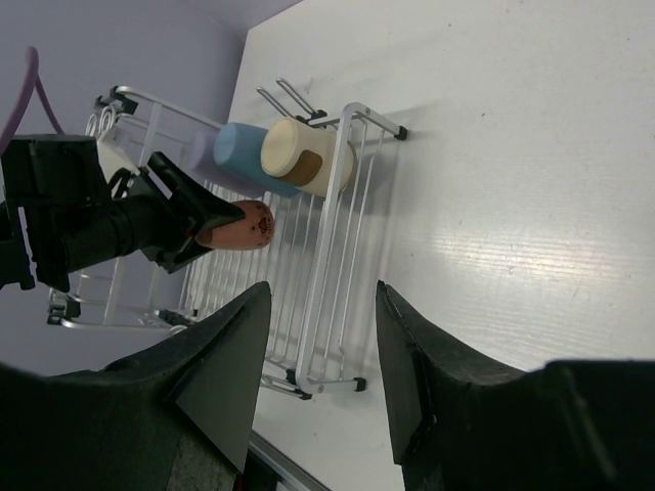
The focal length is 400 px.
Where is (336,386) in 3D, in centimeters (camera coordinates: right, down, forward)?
(0.0, 14.9, 41.8)

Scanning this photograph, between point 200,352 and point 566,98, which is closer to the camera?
point 200,352

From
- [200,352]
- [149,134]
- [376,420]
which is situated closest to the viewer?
[200,352]

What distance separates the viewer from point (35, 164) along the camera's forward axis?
308mm

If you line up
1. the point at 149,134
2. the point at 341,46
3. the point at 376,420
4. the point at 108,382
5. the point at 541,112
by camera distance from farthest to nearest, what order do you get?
the point at 341,46 > the point at 149,134 > the point at 376,420 > the point at 541,112 > the point at 108,382

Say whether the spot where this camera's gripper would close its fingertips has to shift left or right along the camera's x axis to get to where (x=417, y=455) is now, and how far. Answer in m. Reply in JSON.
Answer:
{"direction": "right", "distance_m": 0.020}

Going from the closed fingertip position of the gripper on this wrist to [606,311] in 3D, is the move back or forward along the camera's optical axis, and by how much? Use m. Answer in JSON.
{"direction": "forward", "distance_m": 0.154}

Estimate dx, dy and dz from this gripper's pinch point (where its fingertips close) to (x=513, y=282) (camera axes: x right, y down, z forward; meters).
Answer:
(0.163, 0.017, 0.208)

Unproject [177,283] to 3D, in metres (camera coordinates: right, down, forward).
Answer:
(-0.308, 0.079, 0.780)

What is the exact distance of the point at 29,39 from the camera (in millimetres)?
615

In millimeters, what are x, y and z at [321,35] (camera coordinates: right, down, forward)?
(-22, -330, 635)

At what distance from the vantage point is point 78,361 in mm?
695

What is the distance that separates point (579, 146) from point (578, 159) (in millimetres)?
11

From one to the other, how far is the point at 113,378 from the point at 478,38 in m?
0.478

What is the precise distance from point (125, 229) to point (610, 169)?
1.372 ft

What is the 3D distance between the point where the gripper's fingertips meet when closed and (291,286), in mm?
426

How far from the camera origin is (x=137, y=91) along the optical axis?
0.482 m

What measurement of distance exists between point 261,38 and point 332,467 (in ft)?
2.430

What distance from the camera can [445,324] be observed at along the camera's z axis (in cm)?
39.5

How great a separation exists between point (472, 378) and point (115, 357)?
821 mm

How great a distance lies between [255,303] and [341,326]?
14.78 inches

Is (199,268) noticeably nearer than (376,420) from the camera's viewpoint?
No

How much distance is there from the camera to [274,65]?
71.9 cm

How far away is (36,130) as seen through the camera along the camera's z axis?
628 mm

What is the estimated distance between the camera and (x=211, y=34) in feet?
2.680

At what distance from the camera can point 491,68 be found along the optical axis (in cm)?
41.2

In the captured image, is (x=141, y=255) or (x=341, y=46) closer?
(x=341, y=46)
